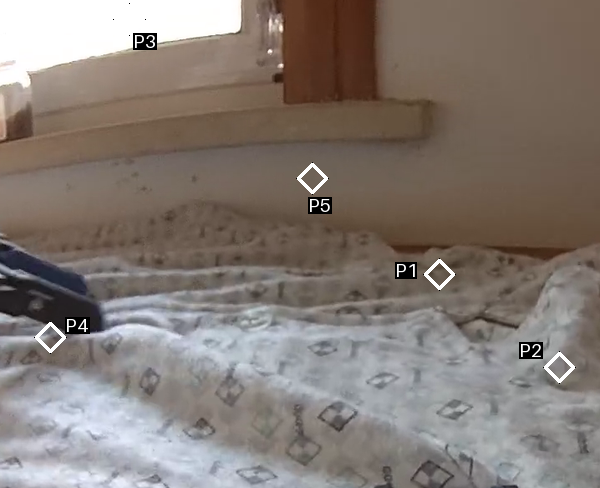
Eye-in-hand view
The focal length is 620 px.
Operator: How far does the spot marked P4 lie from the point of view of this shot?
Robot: Approximately 27.3 cm
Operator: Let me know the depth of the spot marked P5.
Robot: Approximately 49.9 cm
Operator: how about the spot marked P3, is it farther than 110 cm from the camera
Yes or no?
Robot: No
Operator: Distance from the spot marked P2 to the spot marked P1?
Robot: Approximately 14.1 cm
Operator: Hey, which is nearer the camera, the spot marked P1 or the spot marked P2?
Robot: The spot marked P2
